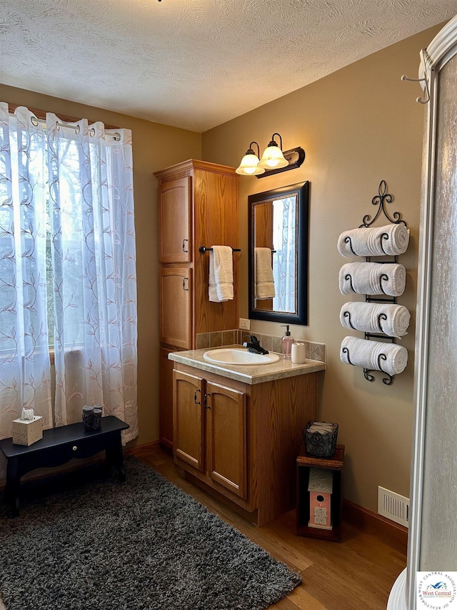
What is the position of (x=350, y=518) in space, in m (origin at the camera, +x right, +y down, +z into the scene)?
(0.72, 1.26, 2.49)

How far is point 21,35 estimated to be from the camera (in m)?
2.14

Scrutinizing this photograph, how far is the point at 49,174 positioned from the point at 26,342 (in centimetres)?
112

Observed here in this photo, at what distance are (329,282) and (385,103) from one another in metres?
1.02

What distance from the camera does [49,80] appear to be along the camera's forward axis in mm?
2672

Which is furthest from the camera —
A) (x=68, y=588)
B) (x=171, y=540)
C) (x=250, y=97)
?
(x=250, y=97)

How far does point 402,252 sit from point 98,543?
2150 millimetres

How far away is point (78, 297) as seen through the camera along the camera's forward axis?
2.97m

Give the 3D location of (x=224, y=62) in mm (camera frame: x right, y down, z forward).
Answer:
(-22, -1382, 2414)

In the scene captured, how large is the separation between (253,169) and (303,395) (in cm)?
147

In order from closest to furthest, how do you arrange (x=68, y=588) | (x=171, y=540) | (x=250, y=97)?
(x=68, y=588) → (x=171, y=540) → (x=250, y=97)

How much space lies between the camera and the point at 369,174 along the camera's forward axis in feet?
7.72

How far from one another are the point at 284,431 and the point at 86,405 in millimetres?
1458

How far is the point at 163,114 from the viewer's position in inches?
127

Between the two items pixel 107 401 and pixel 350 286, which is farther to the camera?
pixel 107 401

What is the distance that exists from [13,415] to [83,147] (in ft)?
6.10

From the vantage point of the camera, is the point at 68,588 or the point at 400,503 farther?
the point at 400,503

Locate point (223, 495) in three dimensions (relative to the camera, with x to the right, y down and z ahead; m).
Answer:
(-0.03, 1.18, 2.63)

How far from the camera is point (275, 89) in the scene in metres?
2.77

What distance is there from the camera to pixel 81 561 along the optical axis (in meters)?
2.07

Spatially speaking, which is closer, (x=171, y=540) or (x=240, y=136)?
(x=171, y=540)

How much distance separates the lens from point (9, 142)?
265cm

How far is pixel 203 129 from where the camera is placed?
357cm
